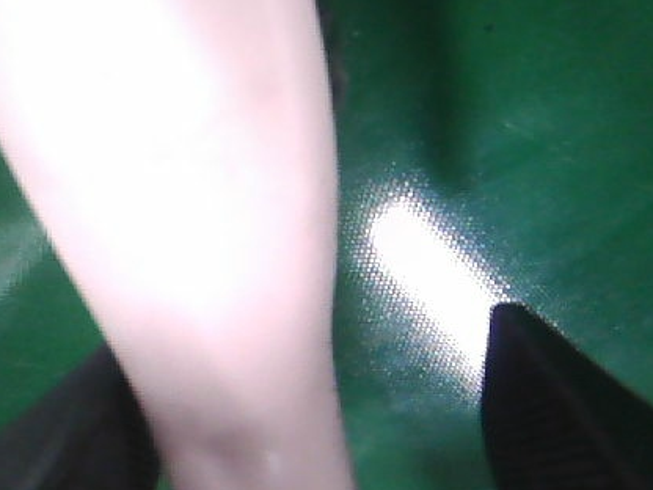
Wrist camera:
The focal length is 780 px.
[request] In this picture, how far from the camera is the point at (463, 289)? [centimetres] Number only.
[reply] 16.7
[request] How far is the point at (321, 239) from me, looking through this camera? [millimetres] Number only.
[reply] 96
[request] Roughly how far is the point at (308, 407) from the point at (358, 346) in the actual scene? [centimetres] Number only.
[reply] 7.9
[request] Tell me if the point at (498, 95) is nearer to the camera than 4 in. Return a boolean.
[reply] false
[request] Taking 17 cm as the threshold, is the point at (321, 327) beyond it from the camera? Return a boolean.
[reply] false
